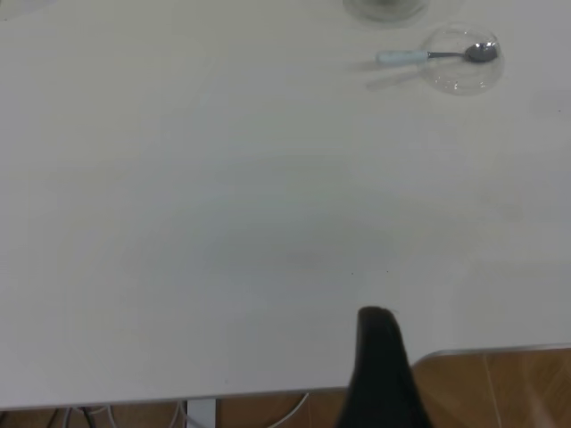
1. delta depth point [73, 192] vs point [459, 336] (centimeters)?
7.0 cm
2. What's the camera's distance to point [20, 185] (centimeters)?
53.6 cm
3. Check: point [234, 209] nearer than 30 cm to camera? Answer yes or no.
No
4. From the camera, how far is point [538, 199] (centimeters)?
51.3 cm
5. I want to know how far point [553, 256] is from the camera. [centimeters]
48.9 cm
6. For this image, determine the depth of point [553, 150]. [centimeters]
53.5 cm
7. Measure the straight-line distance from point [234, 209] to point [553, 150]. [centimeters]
31.4 cm
